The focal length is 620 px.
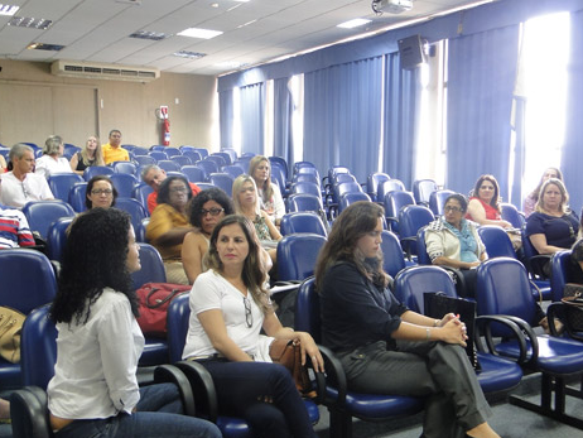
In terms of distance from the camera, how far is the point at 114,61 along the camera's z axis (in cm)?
1366

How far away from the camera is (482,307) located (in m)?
3.25

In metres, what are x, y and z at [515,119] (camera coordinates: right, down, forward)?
(2.89, -1.28, 8.21)

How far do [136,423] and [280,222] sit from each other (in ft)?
10.0

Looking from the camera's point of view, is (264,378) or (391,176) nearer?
(264,378)

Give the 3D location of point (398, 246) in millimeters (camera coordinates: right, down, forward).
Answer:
(712, 187, 4188)

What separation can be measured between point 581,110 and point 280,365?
6375 mm

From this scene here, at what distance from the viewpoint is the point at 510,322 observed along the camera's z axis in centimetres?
295

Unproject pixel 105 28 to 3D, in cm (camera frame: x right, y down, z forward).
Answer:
(-301, -307, 1017)

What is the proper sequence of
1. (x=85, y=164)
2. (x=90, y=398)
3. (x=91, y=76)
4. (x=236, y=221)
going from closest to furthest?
1. (x=90, y=398)
2. (x=236, y=221)
3. (x=85, y=164)
4. (x=91, y=76)

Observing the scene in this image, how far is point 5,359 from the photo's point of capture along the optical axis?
96.0 inches

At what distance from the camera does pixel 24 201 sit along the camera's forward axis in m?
4.84

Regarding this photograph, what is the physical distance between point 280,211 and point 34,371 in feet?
11.3

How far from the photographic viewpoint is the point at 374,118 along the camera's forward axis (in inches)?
425

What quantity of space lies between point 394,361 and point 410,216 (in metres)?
3.16

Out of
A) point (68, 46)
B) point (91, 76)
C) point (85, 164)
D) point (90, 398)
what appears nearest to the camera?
point (90, 398)

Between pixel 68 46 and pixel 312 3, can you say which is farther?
pixel 68 46

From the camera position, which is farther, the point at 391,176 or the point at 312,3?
the point at 391,176

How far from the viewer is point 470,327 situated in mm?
2609

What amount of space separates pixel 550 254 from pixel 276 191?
2232 millimetres

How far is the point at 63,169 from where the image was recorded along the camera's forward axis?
283 inches

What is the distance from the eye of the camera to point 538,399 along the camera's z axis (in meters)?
3.64

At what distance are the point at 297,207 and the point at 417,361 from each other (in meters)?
3.83
